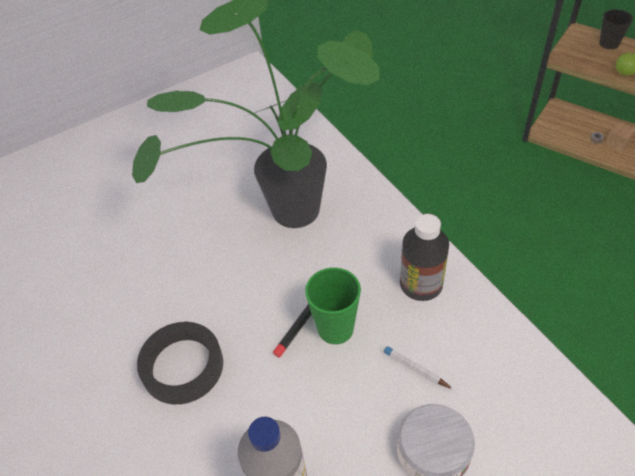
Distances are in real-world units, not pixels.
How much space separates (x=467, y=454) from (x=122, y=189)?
658mm

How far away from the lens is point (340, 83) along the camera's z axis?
223.2 centimetres

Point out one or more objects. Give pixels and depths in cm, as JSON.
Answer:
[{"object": "marker", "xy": [292, 332], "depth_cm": 85.0}]

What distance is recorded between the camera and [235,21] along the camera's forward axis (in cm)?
72.5

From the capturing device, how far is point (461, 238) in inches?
70.29

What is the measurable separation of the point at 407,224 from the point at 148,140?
0.388 meters

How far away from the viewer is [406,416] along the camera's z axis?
0.747 metres

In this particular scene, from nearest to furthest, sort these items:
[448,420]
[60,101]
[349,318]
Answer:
[448,420], [349,318], [60,101]

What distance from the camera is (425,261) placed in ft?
2.670

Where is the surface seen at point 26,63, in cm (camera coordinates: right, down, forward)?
(-45.6, -27.3, 103.0)

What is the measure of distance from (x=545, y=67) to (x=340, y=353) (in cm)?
127.6

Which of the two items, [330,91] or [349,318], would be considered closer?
[349,318]

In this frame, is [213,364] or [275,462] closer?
[275,462]

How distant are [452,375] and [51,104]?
2.561ft

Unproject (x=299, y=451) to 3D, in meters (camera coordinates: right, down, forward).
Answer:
(-0.018, 0.213, 0.655)

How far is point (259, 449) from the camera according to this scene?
62.1 centimetres

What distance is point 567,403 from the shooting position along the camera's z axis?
2.562 feet

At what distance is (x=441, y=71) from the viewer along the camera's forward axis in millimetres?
2240
